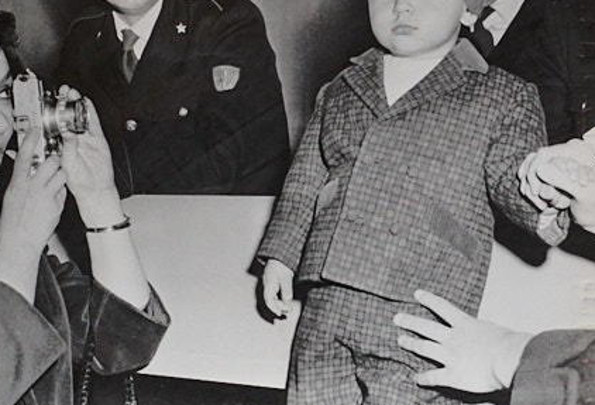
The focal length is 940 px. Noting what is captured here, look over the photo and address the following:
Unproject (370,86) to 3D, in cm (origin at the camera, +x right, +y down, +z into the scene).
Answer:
(14, -22, 175)

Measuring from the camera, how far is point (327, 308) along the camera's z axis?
171 cm

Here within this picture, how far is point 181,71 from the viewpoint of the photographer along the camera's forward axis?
1896 mm

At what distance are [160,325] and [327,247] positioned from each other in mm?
412

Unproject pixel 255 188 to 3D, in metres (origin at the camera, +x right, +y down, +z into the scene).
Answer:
(-0.08, -0.03, 1.86)

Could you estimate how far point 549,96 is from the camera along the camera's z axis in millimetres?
1738

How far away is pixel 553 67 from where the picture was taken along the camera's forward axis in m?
1.75

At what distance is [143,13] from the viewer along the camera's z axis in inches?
75.7

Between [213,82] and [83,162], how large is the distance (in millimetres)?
309

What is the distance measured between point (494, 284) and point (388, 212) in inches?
9.5

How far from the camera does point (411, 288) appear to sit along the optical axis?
5.51ft

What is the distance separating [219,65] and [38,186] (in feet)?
1.43

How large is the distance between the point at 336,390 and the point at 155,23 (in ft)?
2.70

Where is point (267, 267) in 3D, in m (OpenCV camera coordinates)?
(-0.06, 0.12, 1.79)

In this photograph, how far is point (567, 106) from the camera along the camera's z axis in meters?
1.73

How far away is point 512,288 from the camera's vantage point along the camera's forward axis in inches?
68.1

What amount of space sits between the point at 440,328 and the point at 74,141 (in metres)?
0.81

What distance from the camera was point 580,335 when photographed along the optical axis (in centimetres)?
168
